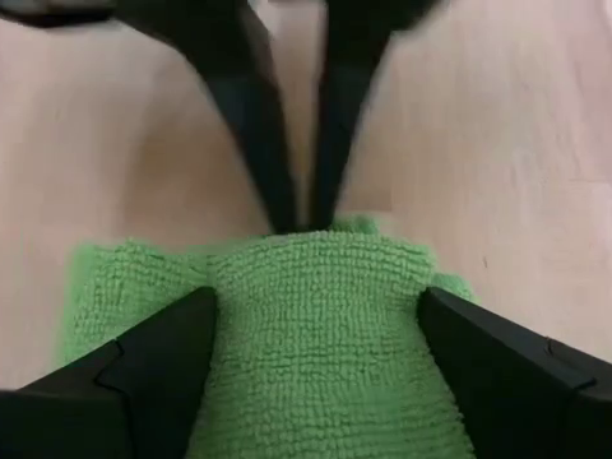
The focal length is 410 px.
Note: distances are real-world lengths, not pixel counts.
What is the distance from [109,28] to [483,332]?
179mm

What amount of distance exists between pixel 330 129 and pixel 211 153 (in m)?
0.06

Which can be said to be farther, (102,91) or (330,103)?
(102,91)

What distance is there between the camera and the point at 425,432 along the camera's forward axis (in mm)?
93

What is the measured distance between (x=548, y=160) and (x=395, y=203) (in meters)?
0.06

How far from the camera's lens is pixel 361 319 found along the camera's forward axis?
10.4cm

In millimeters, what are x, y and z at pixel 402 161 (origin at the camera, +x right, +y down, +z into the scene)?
(34, -24, 148)

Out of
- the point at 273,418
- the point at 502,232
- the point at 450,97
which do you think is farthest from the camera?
the point at 450,97

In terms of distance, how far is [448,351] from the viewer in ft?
0.30

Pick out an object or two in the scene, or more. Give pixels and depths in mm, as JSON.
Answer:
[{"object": "towel", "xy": [314, 333], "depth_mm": 101}]

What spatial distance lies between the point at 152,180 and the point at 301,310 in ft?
0.24

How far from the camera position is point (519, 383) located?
0.07 metres

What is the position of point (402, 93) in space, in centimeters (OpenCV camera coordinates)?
(3.7, -5.2, 16.0)

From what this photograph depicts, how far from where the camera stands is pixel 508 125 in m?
0.16

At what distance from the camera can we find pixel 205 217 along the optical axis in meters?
0.14

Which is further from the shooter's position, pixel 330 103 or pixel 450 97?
pixel 450 97

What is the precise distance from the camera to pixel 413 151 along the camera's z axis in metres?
0.15

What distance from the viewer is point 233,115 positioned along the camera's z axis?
0.11 meters
